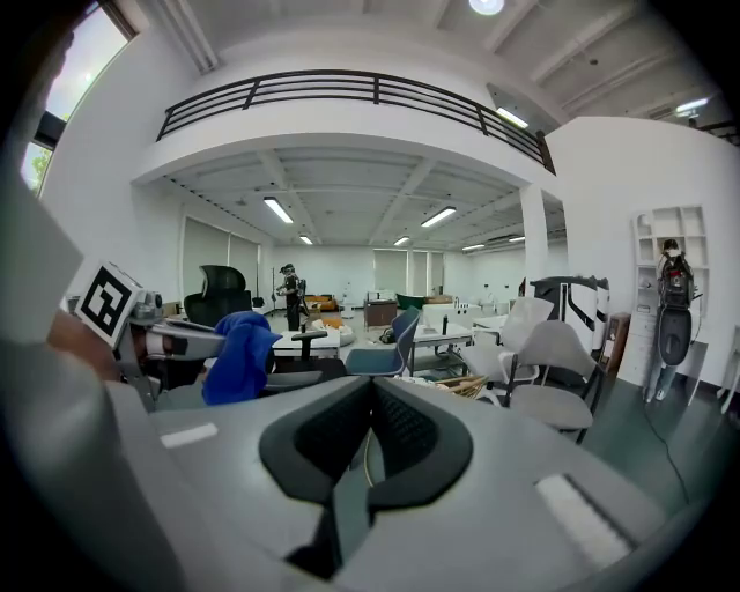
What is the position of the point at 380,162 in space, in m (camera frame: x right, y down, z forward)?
(0.115, -1.768, 2.032)

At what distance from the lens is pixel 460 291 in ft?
18.013

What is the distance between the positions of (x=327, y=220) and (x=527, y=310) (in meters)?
4.580

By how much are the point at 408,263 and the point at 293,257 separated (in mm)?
3666

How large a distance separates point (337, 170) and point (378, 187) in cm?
81.7

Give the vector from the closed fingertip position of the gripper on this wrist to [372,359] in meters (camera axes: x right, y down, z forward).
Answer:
(0.010, 0.444, 1.169)

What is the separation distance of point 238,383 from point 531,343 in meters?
1.288

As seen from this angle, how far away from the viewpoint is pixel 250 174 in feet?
6.567

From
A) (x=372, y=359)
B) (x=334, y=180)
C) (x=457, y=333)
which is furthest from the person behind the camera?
(x=334, y=180)

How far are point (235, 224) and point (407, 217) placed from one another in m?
4.543

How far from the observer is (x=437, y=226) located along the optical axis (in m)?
4.689

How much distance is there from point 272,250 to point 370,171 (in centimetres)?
421.4

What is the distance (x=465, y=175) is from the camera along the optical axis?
2.147 meters

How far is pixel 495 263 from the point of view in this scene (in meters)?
4.949

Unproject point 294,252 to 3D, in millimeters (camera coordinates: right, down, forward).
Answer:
(-2446, -1282, 5130)

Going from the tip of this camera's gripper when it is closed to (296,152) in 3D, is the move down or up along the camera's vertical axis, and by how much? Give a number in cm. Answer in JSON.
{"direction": "up", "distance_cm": 179.8}

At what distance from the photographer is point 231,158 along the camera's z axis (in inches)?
61.75

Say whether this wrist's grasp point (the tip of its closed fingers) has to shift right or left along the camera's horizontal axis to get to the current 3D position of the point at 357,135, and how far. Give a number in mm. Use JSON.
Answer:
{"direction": "left", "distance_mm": 127}

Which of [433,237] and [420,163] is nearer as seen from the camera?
[420,163]

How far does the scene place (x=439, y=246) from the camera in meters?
5.497

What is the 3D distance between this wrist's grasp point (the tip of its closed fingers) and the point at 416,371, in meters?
1.775

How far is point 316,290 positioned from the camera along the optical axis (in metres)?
5.338

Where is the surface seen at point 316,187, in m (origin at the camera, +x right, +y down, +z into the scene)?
(-0.945, -1.780, 2.608)

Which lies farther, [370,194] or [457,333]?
[370,194]

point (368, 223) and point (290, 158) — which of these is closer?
point (290, 158)

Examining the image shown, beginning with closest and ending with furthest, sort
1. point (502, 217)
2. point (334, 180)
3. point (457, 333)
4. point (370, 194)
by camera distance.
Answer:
point (457, 333) < point (334, 180) < point (370, 194) < point (502, 217)

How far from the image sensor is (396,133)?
1315 mm
